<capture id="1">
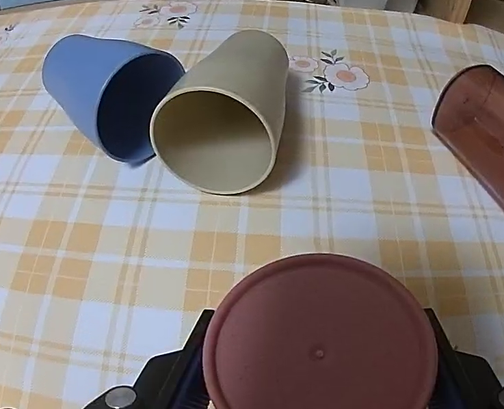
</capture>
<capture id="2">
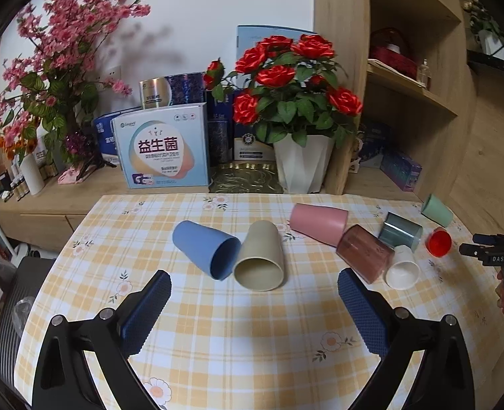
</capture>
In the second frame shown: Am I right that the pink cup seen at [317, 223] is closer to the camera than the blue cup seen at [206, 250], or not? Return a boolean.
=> false
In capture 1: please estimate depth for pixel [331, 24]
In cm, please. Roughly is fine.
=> Roughly 40 cm from the viewpoint.
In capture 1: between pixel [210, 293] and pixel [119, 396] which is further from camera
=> That's pixel [210, 293].
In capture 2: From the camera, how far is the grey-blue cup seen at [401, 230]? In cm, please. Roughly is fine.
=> The camera is 34 cm from the grey-blue cup seen at [401, 230].
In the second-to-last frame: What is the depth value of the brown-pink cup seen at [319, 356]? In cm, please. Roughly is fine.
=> Looks like 9 cm.
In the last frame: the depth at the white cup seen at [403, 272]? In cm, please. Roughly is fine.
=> Roughly 28 cm.
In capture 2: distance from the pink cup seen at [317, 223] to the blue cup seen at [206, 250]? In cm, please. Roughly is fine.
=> Close to 21 cm.
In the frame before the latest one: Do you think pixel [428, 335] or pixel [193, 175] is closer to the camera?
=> Pretty sure it's pixel [428, 335].
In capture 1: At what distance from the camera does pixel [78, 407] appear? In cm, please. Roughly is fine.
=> Close to 18 cm.
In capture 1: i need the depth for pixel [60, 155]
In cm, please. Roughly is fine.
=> It's 28 cm away.
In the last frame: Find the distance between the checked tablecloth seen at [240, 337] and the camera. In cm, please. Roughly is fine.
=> Maybe 24 cm.
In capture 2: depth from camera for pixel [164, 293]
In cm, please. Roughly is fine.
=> It's roughly 10 cm from the lens.
